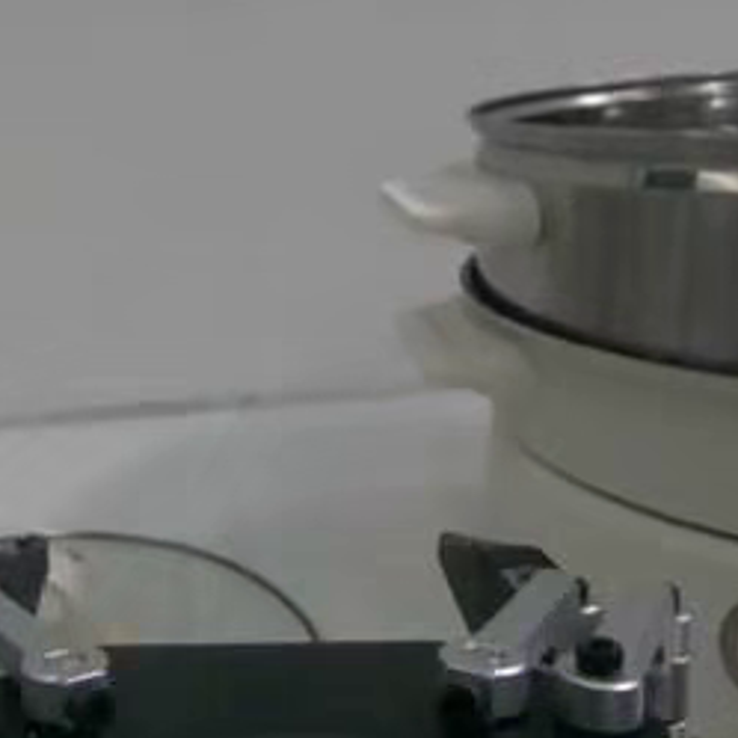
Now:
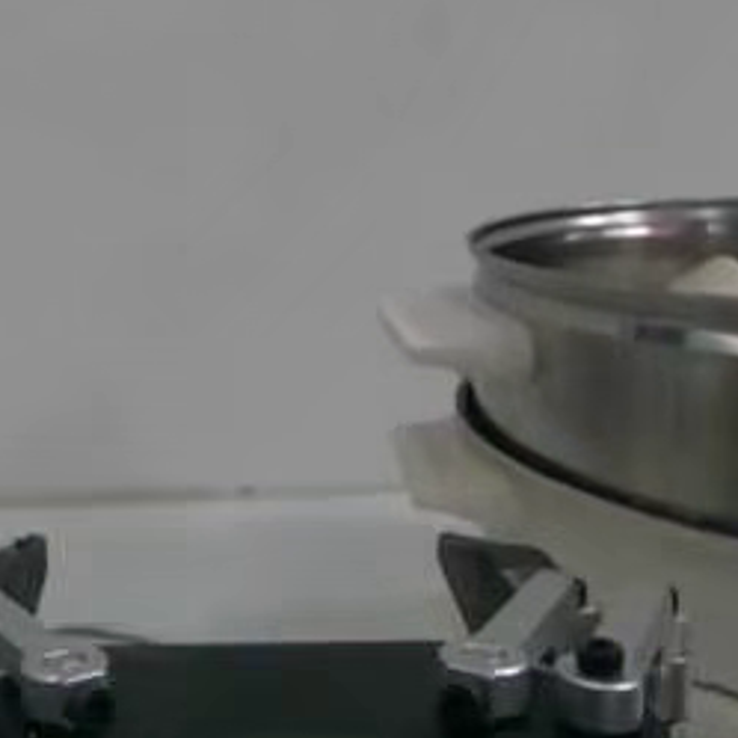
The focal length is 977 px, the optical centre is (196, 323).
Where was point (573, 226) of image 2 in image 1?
[576, 106]
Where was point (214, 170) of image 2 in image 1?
[203, 77]
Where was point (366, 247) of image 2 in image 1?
[360, 150]
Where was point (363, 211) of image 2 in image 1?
[355, 113]
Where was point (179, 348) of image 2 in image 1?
[175, 261]
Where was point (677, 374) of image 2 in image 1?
[688, 220]
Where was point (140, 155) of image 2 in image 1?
[127, 65]
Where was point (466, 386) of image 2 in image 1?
[471, 264]
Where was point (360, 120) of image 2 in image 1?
[349, 18]
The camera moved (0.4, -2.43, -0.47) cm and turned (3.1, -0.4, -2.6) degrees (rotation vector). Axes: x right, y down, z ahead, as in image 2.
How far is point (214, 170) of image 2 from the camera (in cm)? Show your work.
Same point in image 1: (203, 77)
Lens distortion: small
Without the rotation = (203, 77) rotated by (-3.1, 0.4, 2.6) degrees = (220, 133)
Parallax in y = 133 − 170 = -37 px
Pixels from centre = 133 − 323 = -190 px
Depth = (focal length × move down − pixels from centre × move ahead) ÷ parallax = (977 × (-2.43) − (-190) × (-0.47)) ÷ (-37) = (-2374.11 − 89.3) ÷ (-37) = -2463.41 ÷ (-37) = 66.6 cm
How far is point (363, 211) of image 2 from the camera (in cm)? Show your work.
Same point in image 1: (355, 113)
Lens distortion: small
Without the rotation = (355, 113) rotated by (-3.1, 0.4, 2.6) degrees = (368, 175)
Parallax in y = 175 − 211 = -36 px
Pixels from centre = 175 − 323 = -148 px
Depth = (focal length × move down − pixels from centre × move ahead) ÷ parallax = (977 × (-2.43) − (-148) × (-0.47)) ÷ (-36) = (-2374.11 − 69.56) ÷ (-36) = -2443.67 ÷ (-36) = 67.9 cm
